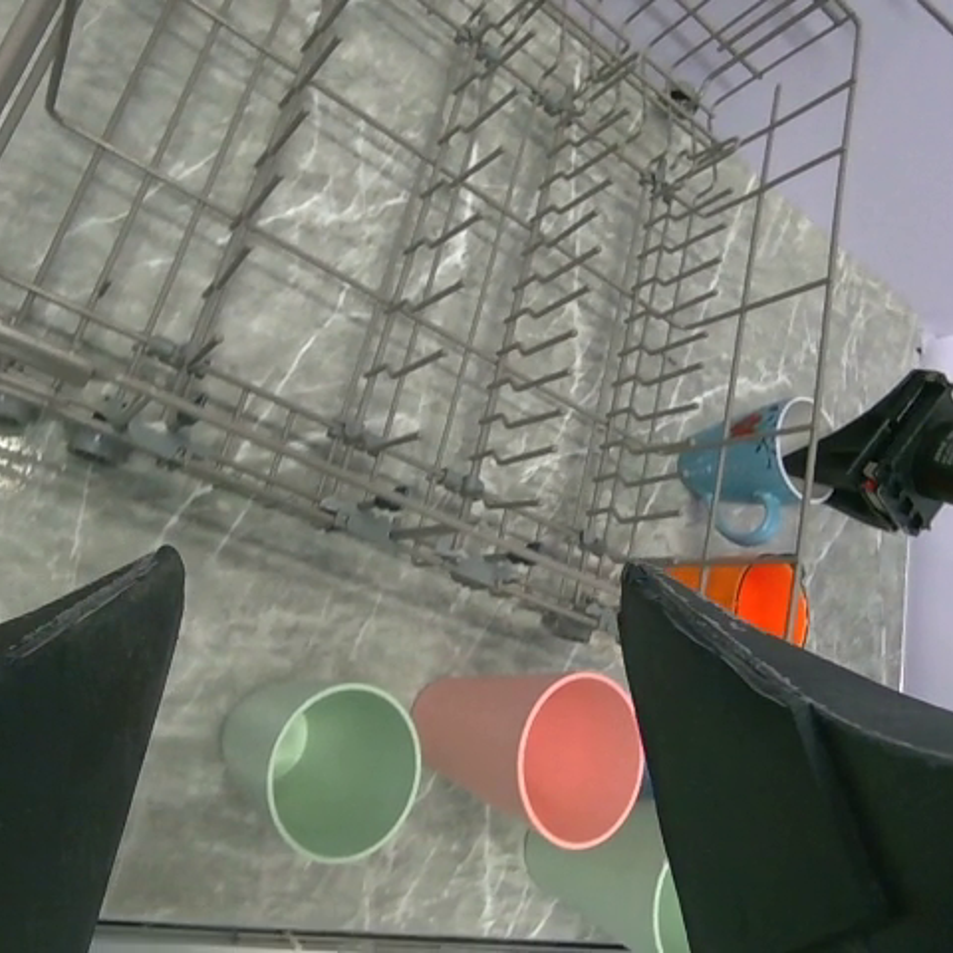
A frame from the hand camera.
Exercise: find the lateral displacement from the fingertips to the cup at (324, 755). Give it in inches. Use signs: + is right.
-2.1
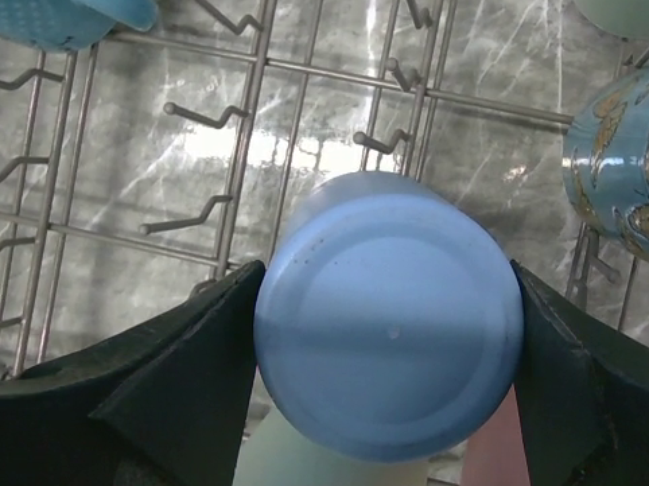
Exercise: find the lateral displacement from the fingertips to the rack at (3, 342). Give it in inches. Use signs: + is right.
-9.6
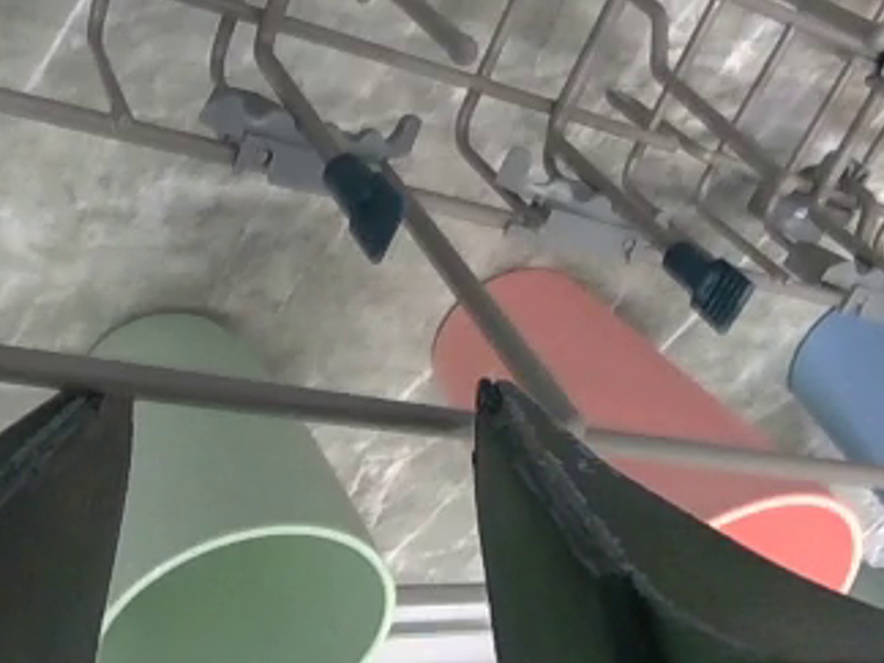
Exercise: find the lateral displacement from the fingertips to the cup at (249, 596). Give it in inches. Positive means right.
-0.9
